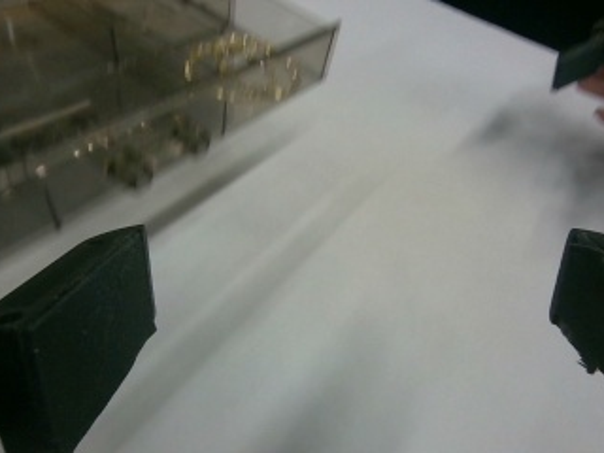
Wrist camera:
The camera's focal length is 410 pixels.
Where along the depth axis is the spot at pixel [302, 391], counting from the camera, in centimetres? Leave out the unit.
17.7
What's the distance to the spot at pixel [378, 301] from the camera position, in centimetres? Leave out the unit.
21.4
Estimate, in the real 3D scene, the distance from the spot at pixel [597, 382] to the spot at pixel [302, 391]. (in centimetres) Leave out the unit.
15.2
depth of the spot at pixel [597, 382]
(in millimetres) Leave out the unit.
203
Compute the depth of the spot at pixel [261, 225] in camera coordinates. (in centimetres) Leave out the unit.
23.5
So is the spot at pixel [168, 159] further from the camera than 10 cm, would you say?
yes
